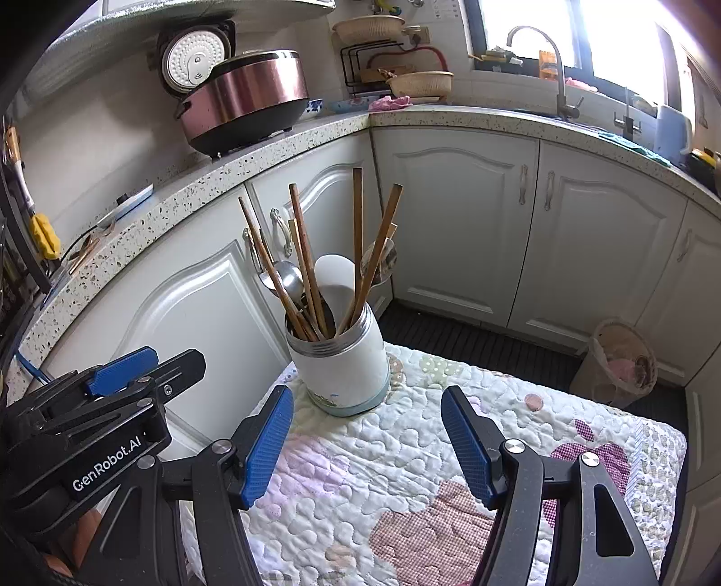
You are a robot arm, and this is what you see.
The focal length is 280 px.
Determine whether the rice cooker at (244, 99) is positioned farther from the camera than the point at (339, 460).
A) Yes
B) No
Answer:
A) Yes
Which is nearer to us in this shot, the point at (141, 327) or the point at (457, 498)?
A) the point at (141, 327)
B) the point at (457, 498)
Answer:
B) the point at (457, 498)
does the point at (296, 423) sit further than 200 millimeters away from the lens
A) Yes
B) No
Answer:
A) Yes
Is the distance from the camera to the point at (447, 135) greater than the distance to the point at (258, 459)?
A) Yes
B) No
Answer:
A) Yes
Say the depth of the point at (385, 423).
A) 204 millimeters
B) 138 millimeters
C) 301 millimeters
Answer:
C) 301 millimeters
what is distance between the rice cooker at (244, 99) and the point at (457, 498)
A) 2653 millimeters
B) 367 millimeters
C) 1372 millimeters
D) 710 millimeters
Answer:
D) 710 millimeters
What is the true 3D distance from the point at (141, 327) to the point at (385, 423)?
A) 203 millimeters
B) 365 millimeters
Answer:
B) 365 millimeters
